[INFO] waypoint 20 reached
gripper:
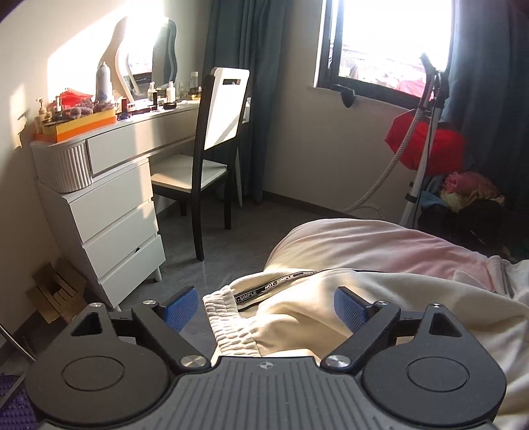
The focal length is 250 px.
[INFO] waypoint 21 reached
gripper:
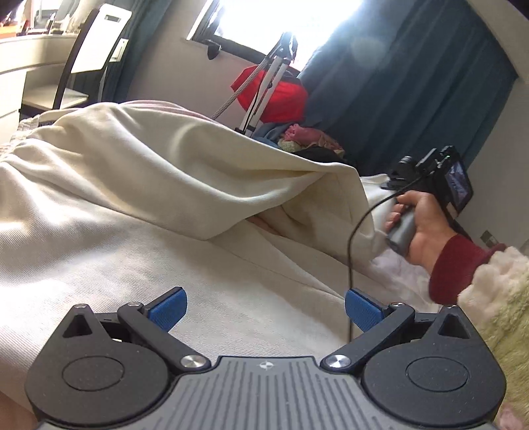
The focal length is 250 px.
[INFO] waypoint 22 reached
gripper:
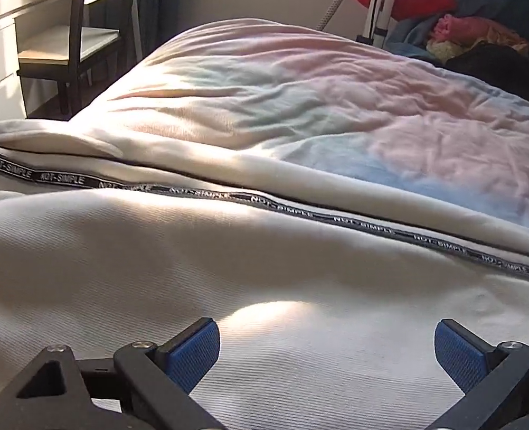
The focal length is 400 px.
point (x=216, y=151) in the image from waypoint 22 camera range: 1.0 ft
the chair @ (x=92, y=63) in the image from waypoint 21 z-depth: 2.6 ft
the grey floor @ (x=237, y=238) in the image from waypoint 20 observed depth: 4.9 ft
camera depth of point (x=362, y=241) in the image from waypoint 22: 0.8 ft
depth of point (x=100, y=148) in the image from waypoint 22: 0.9 ft
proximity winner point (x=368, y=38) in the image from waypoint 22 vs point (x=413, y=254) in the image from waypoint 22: point (x=413, y=254) in the image from waypoint 22
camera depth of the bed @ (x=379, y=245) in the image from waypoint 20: 1.3 ft
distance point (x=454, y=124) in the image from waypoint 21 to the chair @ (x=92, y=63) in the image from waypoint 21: 7.9 ft
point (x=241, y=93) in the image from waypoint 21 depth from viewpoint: 3.8 ft
